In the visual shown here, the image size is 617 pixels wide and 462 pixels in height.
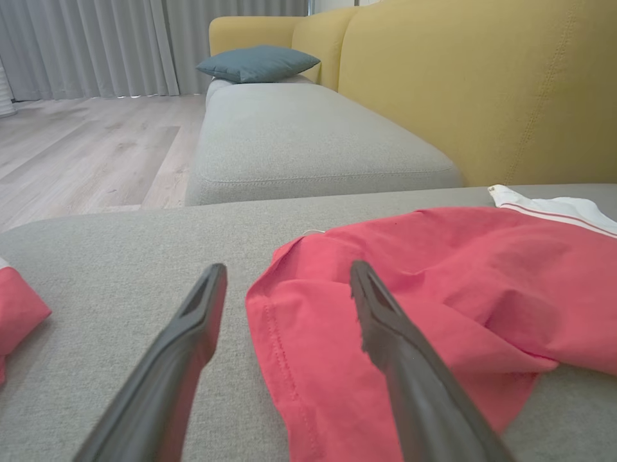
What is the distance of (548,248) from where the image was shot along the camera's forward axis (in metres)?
0.26

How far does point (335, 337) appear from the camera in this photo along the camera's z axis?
0.565ft

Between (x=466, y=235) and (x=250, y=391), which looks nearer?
(x=250, y=391)

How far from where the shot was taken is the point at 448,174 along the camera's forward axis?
0.67 m

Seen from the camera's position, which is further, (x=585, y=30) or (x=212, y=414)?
(x=585, y=30)

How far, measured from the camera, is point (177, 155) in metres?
1.67

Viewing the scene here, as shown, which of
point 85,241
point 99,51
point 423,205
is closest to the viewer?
point 85,241

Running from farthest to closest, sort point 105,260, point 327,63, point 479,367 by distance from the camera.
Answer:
1. point 327,63
2. point 105,260
3. point 479,367

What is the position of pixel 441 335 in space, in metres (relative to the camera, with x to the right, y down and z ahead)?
(0.068, 0.054, 0.162)

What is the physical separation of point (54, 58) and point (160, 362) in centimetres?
412.0

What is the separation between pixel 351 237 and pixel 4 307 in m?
0.25

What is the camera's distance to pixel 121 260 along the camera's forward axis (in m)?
0.28

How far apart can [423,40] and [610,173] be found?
53.4 cm

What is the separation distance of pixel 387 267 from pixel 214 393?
15.1cm

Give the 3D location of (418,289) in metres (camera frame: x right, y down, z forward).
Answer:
(0.080, 0.043, 0.235)

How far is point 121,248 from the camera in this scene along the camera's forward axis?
302 mm

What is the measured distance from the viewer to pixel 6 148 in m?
1.69

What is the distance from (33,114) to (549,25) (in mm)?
3423

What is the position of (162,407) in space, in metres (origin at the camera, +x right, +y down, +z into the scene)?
(-0.028, 0.035, 0.057)

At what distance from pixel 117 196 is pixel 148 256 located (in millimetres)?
1135

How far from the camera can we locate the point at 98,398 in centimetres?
16.9

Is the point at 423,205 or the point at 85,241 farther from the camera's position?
the point at 423,205

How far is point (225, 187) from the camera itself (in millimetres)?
560
